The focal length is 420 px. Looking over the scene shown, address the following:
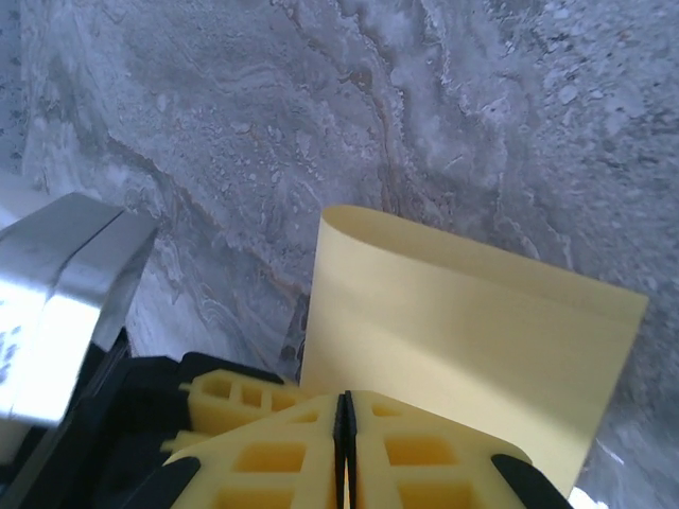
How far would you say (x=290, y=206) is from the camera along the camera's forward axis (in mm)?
168

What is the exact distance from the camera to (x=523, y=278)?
3.69 inches

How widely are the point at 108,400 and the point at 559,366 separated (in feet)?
0.41

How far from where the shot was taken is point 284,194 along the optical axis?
0.17 meters

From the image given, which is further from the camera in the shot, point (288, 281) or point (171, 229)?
point (171, 229)

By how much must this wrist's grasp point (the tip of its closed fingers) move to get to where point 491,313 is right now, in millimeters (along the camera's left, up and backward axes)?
(-34, 22, -2)

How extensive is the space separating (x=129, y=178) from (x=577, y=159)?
0.879 feet

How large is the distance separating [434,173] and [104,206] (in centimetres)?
9.2

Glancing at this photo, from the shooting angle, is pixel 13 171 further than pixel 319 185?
Yes

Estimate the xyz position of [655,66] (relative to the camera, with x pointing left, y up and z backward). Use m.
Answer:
(-0.066, 0.040, -0.087)

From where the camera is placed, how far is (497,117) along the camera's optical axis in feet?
0.36

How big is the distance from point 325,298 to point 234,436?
5.7 cm

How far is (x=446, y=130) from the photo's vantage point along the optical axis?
0.394 ft

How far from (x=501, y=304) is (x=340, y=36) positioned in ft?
0.36

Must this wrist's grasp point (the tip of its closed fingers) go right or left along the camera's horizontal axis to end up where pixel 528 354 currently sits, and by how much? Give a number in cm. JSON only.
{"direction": "right", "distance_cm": 4.2}

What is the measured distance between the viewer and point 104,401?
0.405 feet

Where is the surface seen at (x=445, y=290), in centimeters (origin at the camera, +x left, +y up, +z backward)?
(-2.5, -0.8, -10.0)

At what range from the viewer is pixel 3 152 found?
0.53 metres

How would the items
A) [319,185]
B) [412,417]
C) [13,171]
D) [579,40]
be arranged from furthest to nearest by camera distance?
1. [13,171]
2. [319,185]
3. [579,40]
4. [412,417]

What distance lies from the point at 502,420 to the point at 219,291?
0.15 m

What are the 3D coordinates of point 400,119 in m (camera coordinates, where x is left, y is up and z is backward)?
(-0.019, 0.043, -0.130)

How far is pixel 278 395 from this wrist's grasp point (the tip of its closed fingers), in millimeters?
64

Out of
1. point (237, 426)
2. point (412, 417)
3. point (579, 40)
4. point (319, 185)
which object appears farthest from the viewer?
point (319, 185)

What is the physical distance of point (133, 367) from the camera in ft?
0.46

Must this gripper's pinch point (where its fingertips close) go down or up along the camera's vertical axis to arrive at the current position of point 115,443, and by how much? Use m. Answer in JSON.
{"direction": "down", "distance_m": 0.020}

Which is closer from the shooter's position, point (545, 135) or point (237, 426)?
point (545, 135)

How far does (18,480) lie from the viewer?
100mm
